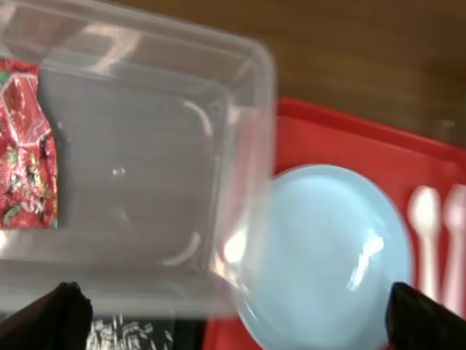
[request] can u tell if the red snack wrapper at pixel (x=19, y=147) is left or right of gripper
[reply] For the red snack wrapper at pixel (x=19, y=147), it's left.
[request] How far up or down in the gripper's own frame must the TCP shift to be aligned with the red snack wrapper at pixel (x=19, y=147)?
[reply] The up/down move of the end effector in its own frame that lines it up with the red snack wrapper at pixel (x=19, y=147) is 34 millimetres down.
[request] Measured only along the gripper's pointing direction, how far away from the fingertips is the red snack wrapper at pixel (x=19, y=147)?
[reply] I'd say 189 millimetres.
